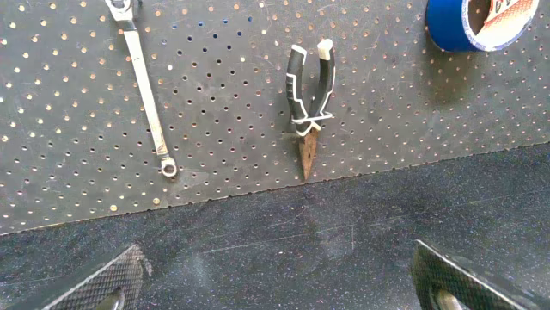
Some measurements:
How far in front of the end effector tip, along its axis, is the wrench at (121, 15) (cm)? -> 19.9 cm
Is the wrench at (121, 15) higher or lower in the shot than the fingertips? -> higher
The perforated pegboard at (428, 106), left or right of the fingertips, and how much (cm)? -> right: 19.0 cm
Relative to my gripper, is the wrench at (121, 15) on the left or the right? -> left
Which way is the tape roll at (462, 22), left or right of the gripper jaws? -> right
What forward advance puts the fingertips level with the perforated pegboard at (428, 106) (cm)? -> 29.7 cm
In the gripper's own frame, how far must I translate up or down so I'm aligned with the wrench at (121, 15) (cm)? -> up: 7.6 cm
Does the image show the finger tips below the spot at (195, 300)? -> no
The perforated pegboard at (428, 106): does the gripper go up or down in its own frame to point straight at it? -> down
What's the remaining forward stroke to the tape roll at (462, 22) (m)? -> 0.249 m
